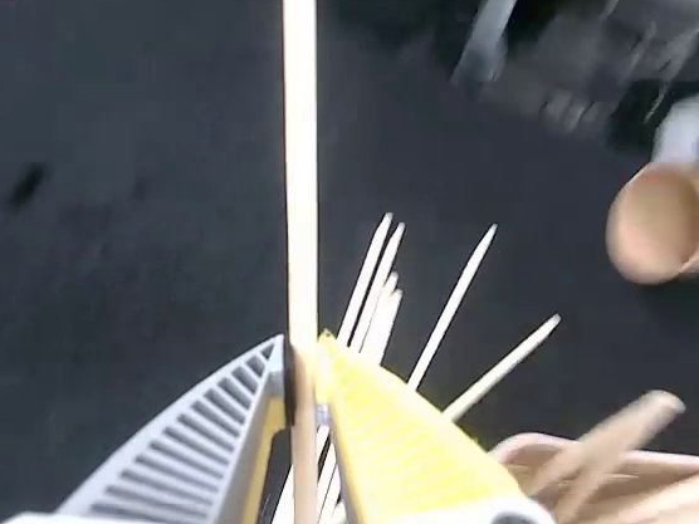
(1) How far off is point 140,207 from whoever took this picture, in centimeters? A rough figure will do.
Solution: Roughly 35 centimeters.
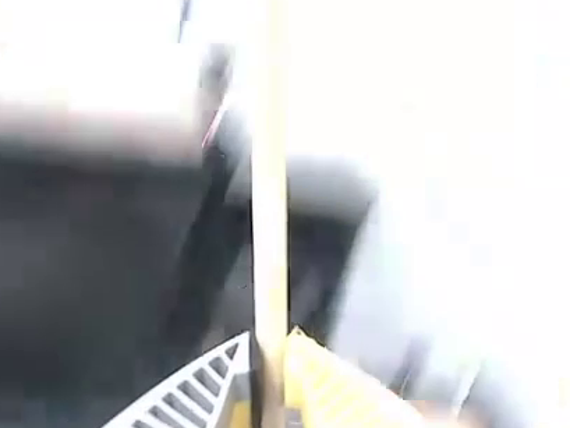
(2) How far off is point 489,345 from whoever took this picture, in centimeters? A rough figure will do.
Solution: Roughly 128 centimeters.
